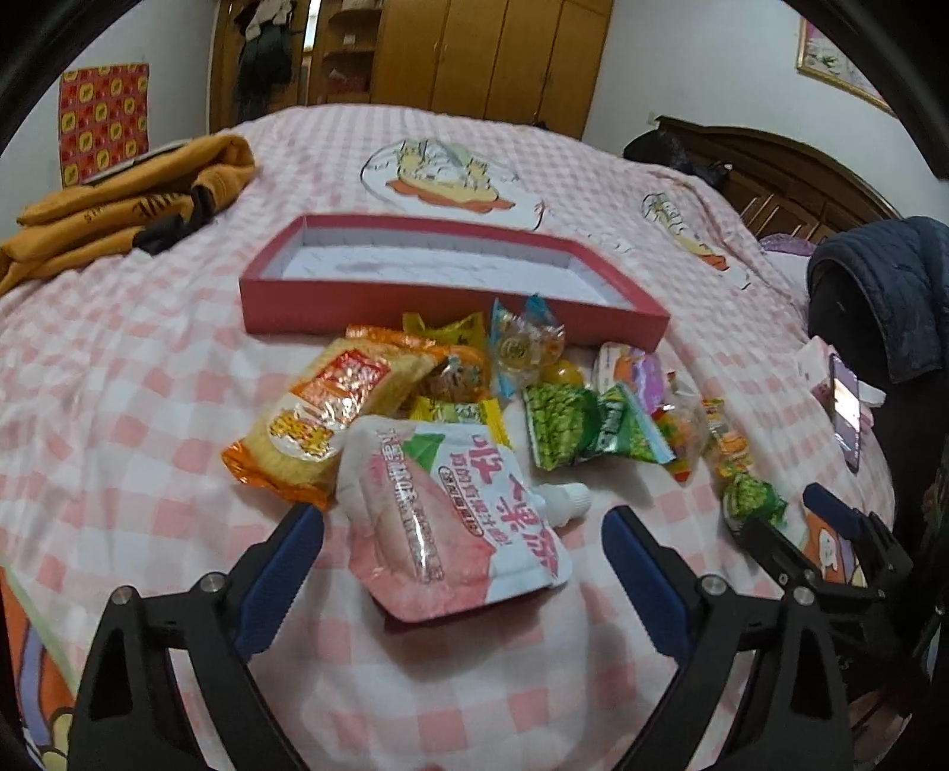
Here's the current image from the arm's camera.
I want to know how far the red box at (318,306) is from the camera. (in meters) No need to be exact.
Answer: about 0.18 meters
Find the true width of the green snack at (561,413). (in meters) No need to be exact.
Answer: about 0.04 meters
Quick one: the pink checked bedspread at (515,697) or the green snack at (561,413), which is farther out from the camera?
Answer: the green snack
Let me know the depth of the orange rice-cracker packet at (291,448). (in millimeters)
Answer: about 118 millimeters
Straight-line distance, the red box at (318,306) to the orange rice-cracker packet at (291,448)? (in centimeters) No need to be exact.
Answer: about 9 centimeters
